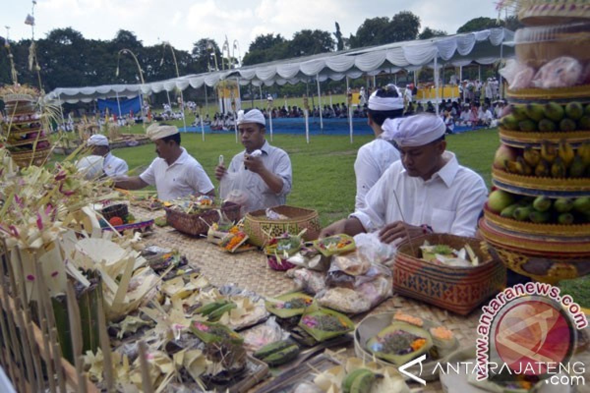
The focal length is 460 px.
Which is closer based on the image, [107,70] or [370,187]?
[370,187]

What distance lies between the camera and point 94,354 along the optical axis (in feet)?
5.50

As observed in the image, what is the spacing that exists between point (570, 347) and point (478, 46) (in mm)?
14442

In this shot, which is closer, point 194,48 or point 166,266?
point 166,266

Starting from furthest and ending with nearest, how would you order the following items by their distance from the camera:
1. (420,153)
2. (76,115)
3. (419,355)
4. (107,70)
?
(107,70) → (76,115) → (420,153) → (419,355)

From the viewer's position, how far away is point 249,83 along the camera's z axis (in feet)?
74.8

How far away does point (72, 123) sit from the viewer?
781 inches

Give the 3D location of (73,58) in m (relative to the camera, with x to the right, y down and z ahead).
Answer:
(-22.98, -14.31, 47.28)

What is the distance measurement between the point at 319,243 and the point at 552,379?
1246mm

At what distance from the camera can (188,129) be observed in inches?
976

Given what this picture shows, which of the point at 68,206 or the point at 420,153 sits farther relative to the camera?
the point at 420,153

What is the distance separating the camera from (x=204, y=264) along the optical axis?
2.73 meters

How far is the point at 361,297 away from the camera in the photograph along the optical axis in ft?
6.48

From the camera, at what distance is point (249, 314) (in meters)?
1.90

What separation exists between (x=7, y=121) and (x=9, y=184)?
214 cm

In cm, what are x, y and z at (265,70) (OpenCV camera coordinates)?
(-105, -450, 1634)

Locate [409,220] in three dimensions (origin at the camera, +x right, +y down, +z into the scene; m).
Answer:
(0.68, 0.14, 2.73)

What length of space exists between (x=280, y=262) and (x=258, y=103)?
40720 millimetres

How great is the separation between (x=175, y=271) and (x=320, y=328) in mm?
1123

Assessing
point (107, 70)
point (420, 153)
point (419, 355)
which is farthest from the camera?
point (107, 70)

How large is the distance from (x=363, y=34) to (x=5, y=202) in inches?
2261

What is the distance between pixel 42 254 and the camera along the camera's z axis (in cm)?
168

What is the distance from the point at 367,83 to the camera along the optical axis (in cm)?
2873
